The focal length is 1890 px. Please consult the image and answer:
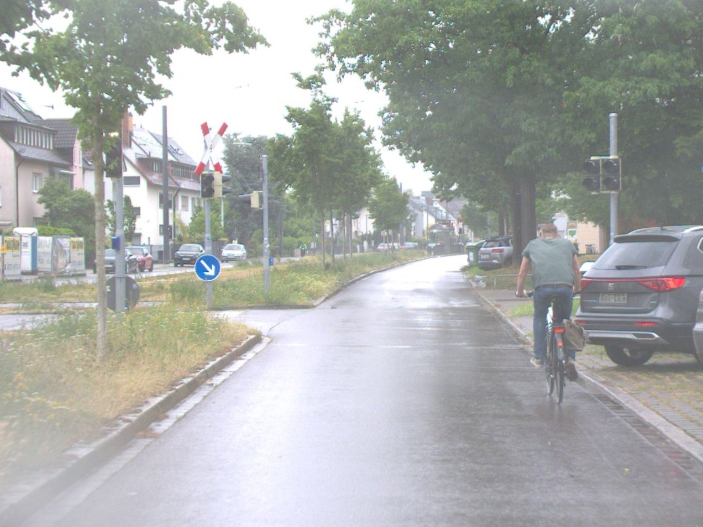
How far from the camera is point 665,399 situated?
1780 cm

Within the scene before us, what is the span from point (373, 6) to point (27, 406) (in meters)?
46.7

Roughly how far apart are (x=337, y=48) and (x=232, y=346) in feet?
133

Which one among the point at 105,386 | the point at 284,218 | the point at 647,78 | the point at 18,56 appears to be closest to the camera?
the point at 18,56

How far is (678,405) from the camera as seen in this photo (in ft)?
56.2

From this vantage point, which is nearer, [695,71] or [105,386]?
[105,386]

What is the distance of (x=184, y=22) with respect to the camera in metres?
19.9

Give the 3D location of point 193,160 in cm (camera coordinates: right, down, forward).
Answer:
(-357, -231, 4287)

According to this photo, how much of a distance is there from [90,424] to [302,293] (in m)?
29.4

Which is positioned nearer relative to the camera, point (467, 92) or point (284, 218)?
point (284, 218)

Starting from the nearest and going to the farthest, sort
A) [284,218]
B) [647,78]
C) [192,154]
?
[192,154] → [284,218] → [647,78]

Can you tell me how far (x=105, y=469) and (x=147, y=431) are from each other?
7.03 ft

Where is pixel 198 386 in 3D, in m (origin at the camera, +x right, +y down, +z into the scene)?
(-1.47, 1.17, 18.21)

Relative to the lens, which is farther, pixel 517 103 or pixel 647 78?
pixel 517 103

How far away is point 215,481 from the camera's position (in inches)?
473

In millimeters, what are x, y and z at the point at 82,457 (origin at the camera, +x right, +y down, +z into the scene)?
(-1717, 1231, 12131)

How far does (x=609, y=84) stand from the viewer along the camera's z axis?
2209 inches

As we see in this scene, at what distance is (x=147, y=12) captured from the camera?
65.4ft

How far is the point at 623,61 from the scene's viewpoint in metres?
57.4

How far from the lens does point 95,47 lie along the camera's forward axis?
62.7ft

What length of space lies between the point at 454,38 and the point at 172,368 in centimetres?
4164

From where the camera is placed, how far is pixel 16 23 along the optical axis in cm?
1426

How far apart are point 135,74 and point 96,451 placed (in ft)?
25.0
